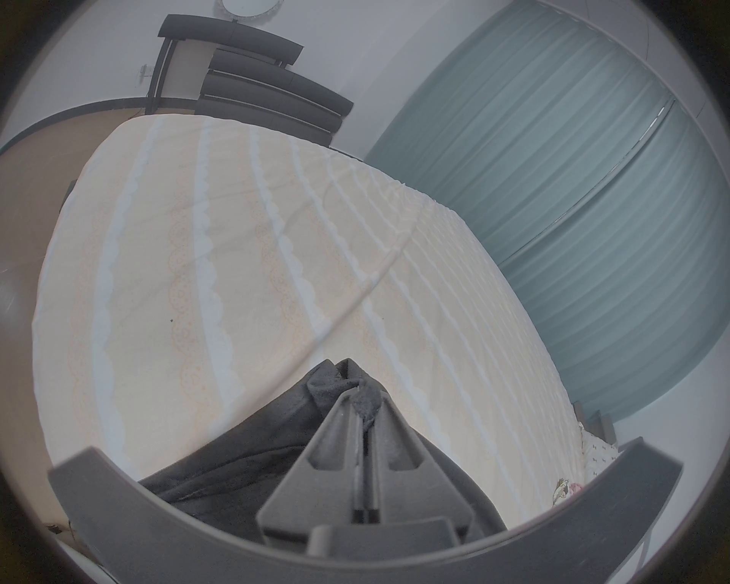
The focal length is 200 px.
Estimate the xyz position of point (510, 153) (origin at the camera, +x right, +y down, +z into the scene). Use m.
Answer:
(1.046, -0.997, 1.027)

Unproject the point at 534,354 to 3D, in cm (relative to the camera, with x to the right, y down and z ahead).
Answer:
(62.9, 23.2, 57.0)

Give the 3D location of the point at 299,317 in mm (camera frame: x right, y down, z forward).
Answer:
(-52, 20, 153)

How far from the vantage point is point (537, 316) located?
1.10 metres

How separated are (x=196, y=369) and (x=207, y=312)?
39mm

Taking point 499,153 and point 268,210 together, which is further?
point 499,153

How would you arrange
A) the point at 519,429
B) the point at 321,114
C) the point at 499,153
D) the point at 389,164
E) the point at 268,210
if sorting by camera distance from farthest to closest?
the point at 389,164
the point at 321,114
the point at 499,153
the point at 519,429
the point at 268,210

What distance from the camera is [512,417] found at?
25.7 centimetres

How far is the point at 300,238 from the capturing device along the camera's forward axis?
206 millimetres

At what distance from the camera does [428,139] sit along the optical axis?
1399 millimetres

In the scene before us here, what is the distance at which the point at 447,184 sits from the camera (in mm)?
1401

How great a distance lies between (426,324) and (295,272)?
17.3 centimetres

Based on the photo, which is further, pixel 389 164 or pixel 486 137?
pixel 389 164

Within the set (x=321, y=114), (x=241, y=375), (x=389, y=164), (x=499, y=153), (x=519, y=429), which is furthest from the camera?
(x=389, y=164)

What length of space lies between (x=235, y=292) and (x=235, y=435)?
0.317ft

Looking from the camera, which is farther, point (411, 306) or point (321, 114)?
point (321, 114)

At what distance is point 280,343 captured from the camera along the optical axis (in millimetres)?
132

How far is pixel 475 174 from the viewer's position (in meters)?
1.24

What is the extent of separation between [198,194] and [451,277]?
1.456ft

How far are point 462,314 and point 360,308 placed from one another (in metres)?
0.23

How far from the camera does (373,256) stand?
0.27 m

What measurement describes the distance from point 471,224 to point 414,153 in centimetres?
82.5

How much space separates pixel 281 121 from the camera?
1161 millimetres
